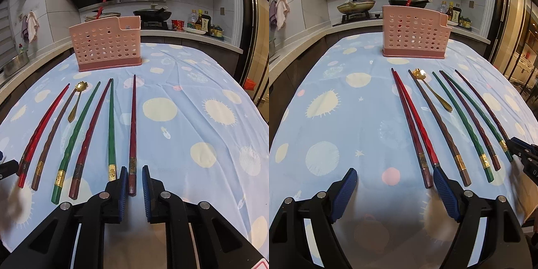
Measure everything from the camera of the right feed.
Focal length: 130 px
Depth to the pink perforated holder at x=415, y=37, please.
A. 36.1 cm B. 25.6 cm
B
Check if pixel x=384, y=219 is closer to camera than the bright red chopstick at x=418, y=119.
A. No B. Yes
B
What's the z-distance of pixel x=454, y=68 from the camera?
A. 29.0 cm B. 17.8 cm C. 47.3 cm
A
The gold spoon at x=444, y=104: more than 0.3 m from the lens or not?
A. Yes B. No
B
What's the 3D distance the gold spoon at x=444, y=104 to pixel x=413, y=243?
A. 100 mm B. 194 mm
B
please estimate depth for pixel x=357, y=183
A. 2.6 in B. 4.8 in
B
